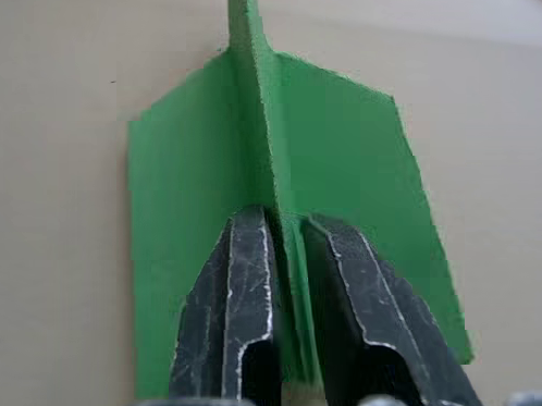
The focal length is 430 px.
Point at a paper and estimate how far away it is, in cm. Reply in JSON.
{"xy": [267, 128], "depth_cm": 9.5}
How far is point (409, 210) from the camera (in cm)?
13.5
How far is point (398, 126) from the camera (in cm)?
15.2
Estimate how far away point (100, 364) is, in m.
0.103
